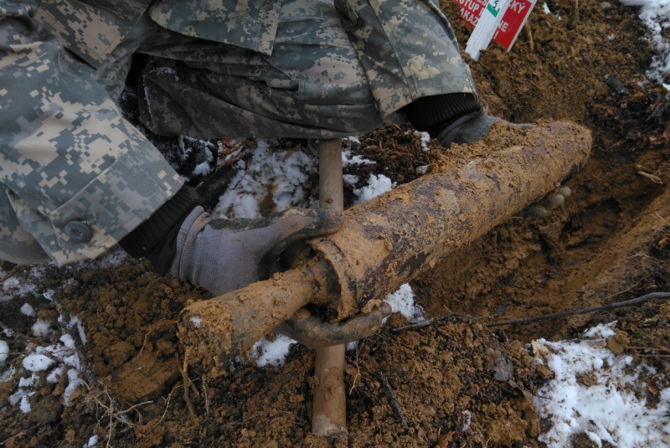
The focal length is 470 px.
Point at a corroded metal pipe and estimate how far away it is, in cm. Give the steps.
Pixel: (387, 243)
Edge pixels: (186, 347), (588, 136)
Apparent size = √((588 - 186)² + (347 - 136)²) = 454 px
Real size ≈ 51.0 cm
Depth = focal length · real size / apparent size = 470 · 51.0 / 454 = 52.8 cm
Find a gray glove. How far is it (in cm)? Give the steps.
Pixel: (240, 244)
Edge pixels: (172, 265), (341, 216)
Apparent size = √((341 - 172)² + (265 - 216)²) = 176 px
Real size ≈ 18.8 cm
Depth = focal length · real size / apparent size = 470 · 18.8 / 176 = 50.2 cm
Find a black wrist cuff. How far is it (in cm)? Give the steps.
Pixel: (161, 224)
Edge pixels: (129, 254), (195, 192)
Apparent size = √((195 - 129)² + (254 - 192)²) = 91 px
Real size ≈ 9.9 cm
Depth = focal length · real size / apparent size = 470 · 9.9 / 91 = 51.1 cm
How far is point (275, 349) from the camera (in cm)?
64.8
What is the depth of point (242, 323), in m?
0.395
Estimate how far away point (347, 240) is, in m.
0.489
